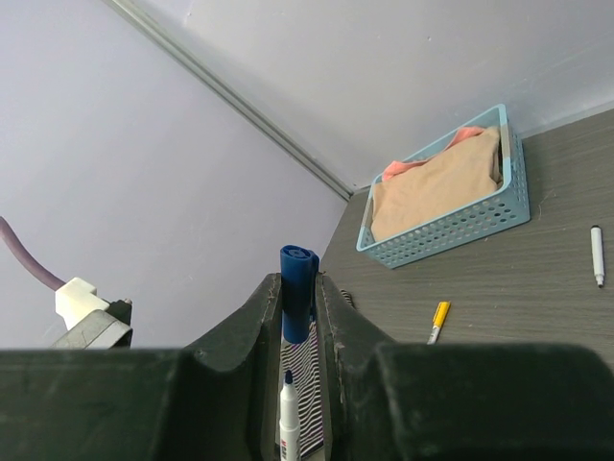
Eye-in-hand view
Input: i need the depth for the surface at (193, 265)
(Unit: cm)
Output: Roughly 87.1 cm from the viewpoint.
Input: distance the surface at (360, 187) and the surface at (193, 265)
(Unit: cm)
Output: Roughly 50.5 cm in a straight line.
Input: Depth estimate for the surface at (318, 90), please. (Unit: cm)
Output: The depth is 82.8 cm.
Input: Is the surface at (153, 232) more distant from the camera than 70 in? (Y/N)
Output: N
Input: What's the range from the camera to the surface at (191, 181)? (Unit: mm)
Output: Somewhere near 890 mm.
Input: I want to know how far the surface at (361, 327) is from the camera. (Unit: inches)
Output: 3.5 in.
